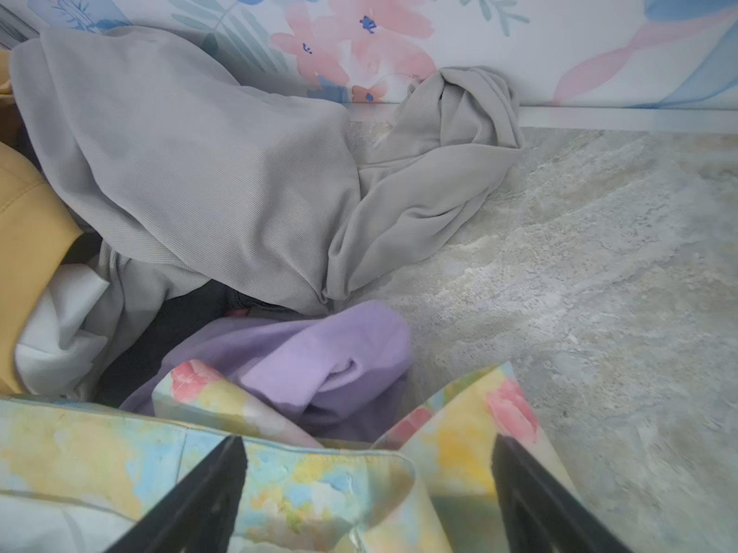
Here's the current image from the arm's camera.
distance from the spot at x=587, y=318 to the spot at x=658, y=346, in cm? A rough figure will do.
about 4 cm

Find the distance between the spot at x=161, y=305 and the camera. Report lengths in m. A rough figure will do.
about 0.25 m

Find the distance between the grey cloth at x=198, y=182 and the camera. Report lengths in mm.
about 194 mm

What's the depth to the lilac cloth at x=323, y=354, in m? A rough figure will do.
about 0.16 m

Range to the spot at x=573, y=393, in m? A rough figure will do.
about 0.19 m

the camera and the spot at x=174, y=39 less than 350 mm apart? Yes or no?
yes

